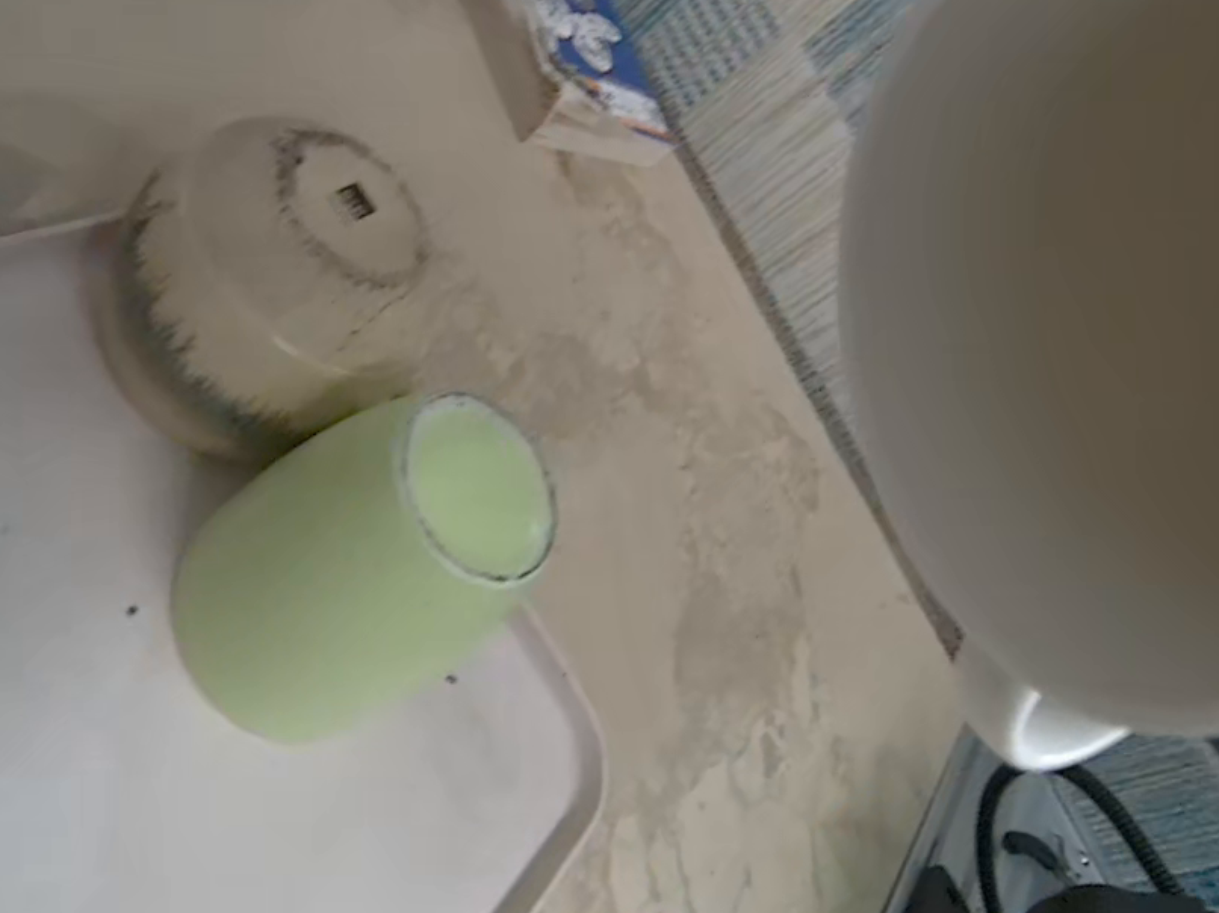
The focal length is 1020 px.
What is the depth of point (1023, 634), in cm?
12.2
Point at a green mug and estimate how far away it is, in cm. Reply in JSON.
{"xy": [372, 550], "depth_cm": 27.3}
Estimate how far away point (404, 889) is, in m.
0.333
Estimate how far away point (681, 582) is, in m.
0.514
